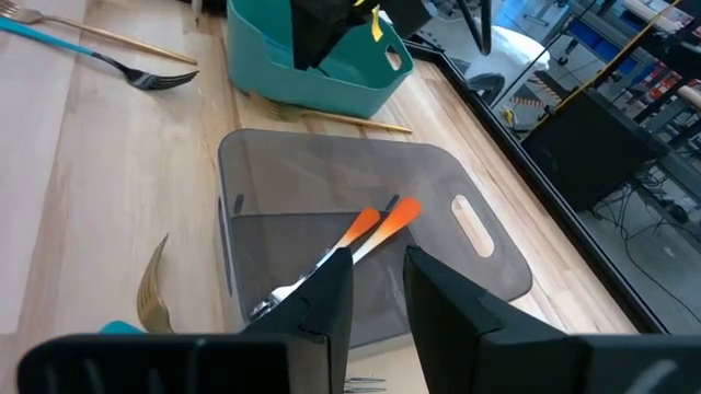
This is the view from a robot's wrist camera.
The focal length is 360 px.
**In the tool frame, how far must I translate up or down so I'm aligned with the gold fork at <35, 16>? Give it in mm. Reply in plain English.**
For the arm to point straight at the gold fork at <35, 16>, its up/down shift in the end effector's frame is 98 mm up.

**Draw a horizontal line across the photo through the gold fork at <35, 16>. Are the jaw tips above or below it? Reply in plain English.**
In the photo, the jaw tips are below the gold fork at <35, 16>.

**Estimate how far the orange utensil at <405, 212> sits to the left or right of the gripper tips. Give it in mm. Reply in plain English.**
The arm's lateral step to align the jaws with the orange utensil at <405, 212> is 41 mm right.

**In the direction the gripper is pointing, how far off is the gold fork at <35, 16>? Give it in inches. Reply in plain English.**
Only counting the approach direction, the gold fork at <35, 16> is forward of the fingertip plane by 10.7 in.

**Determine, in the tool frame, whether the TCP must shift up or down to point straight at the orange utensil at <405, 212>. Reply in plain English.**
To aim directly at the orange utensil at <405, 212>, the end effector must shift, in its own frame, down.

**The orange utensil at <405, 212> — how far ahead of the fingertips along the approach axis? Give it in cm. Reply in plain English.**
In the pointing direction, the distance still to close between the jaws and the orange utensil at <405, 212> is 20.4 cm.

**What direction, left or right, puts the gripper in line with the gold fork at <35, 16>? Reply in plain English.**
The lateral correction needed for the gold fork at <35, 16> is to the left.

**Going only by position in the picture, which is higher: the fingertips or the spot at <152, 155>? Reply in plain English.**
In the picture, the spot at <152, 155> appears higher than the fingertips.

